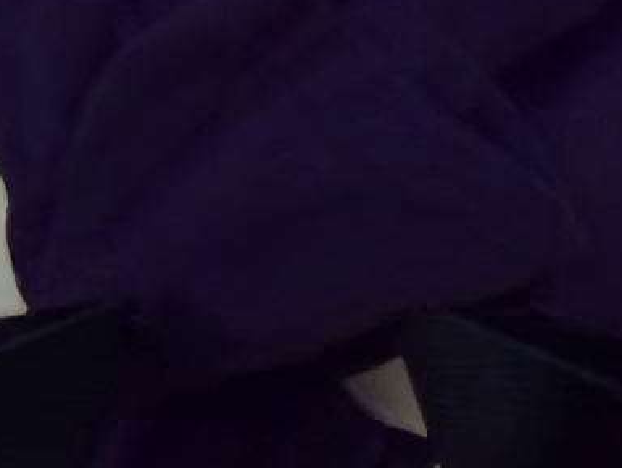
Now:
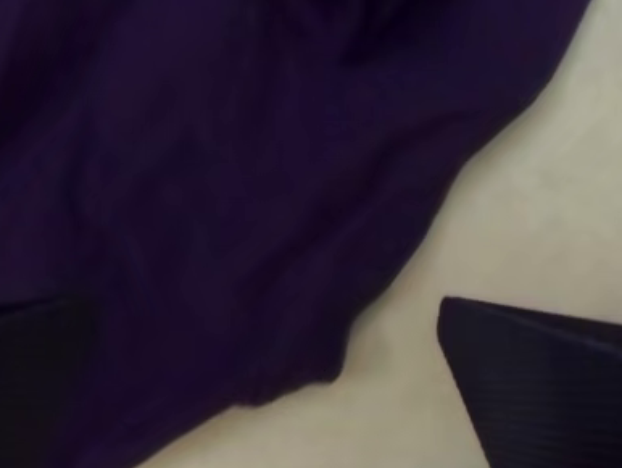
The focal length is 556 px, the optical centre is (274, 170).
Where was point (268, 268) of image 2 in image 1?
hidden
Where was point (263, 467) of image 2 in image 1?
out of view
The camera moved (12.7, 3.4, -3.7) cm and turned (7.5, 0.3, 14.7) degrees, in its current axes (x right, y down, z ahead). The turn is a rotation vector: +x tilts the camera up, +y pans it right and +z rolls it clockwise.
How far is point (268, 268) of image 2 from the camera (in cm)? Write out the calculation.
Same point in image 1: hidden, so can't triangulate
Depth ~ 17.8 cm
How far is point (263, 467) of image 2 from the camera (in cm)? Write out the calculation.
Same point in image 1: out of view, so can't triangulate
Depth ~ 18.8 cm
